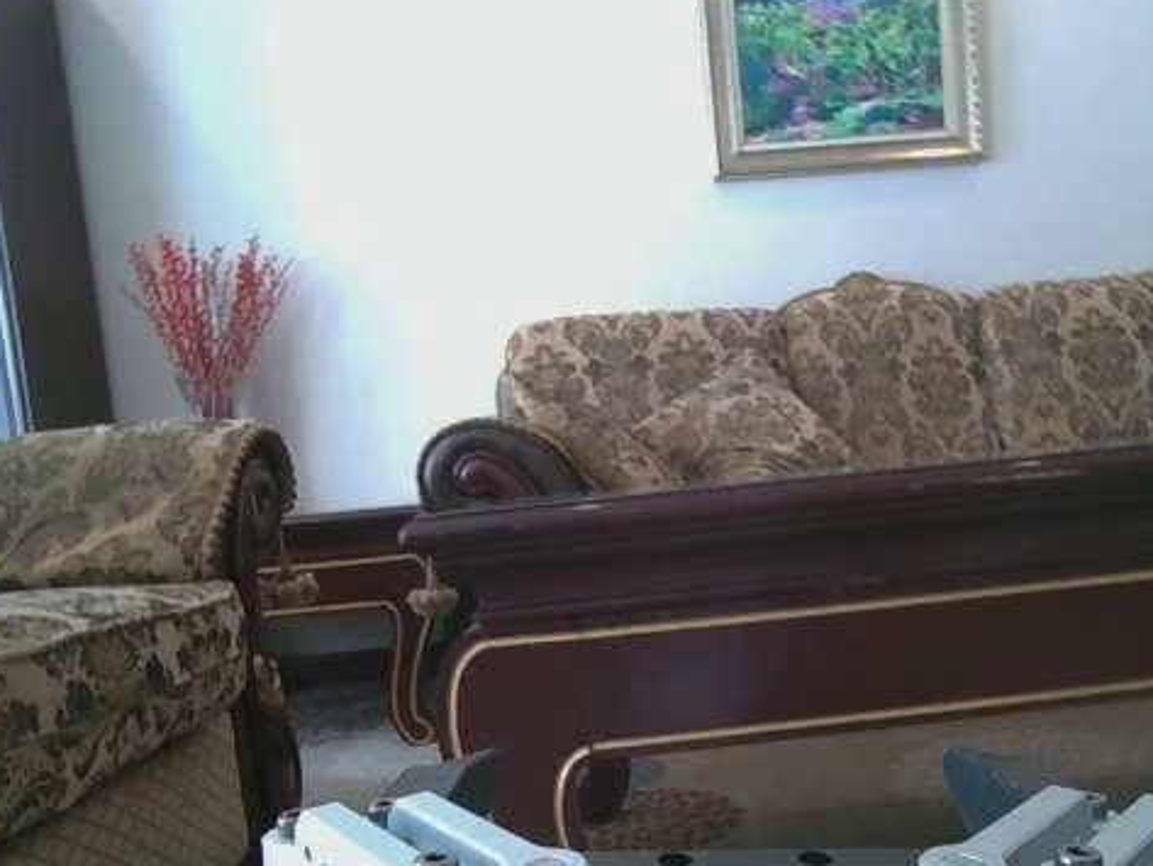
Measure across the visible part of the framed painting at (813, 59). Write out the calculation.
True span ≈ 80.5 cm
Edges: (711, 64), (984, 53)
Apparent span = √((984 − 711)² + (64 − 53)²) = 273 px
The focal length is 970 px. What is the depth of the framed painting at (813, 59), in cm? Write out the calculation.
Distance = focal length × true span ÷ apparent span = 970 × 80.5 ÷ 273 = 286.0 cm
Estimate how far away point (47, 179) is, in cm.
252.8
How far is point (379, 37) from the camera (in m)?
2.73
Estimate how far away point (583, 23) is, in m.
2.76
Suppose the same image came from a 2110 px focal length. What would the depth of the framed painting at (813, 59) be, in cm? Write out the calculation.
Distance = focal length × true span ÷ apparent span = 2110 × 80.5 ÷ 273 = 622.2 cm
